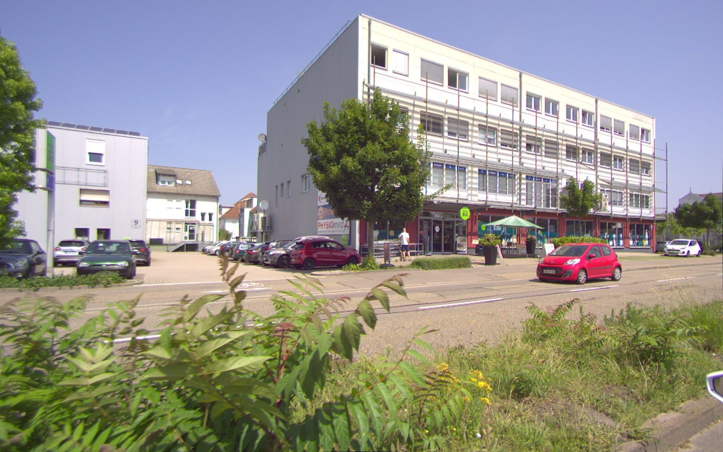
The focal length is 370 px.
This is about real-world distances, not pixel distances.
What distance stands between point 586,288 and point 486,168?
1800 cm

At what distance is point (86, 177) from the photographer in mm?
26775

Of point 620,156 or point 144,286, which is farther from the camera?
point 620,156

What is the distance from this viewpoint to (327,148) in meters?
15.0

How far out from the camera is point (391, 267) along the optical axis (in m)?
16.0

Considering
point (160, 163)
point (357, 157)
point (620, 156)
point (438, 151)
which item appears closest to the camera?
point (357, 157)

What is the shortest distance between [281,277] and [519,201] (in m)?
23.0

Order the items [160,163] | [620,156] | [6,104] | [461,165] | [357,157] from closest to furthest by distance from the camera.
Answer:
[6,104], [357,157], [461,165], [620,156], [160,163]

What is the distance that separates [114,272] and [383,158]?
10016mm

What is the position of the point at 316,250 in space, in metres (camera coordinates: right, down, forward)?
(-2.38, 1.04, 18.57)

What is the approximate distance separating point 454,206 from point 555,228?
1214cm

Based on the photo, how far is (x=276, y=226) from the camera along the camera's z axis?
118ft

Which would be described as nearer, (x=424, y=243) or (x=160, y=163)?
(x=424, y=243)

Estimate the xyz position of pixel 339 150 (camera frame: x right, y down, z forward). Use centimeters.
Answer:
(-101, -312, 1530)

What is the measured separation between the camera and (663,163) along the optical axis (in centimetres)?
3947

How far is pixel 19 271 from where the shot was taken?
36.9 ft

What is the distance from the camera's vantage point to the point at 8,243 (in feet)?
33.4

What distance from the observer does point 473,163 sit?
27.2m

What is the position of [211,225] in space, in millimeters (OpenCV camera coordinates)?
(-21177, -410, 51497)

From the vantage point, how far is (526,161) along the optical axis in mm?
30229

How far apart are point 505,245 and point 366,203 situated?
17.0 metres

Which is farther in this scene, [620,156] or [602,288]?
[620,156]

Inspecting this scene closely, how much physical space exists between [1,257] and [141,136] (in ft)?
66.1
